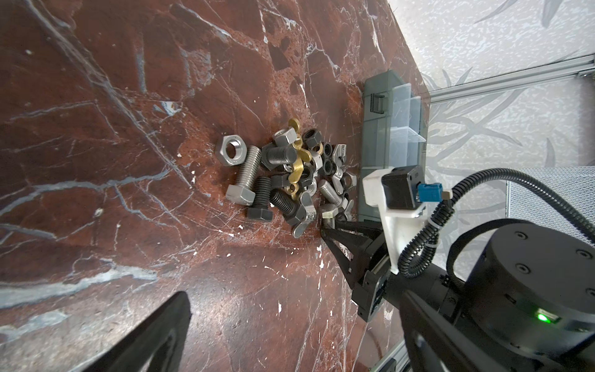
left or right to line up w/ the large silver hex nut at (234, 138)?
left
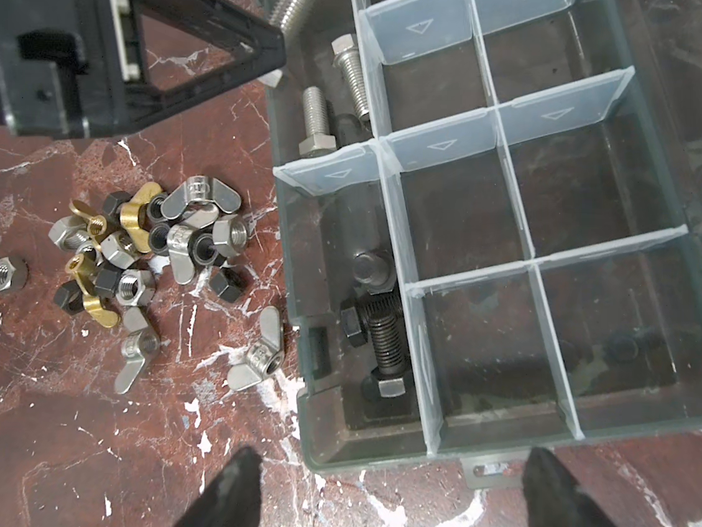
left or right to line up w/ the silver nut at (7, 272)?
left
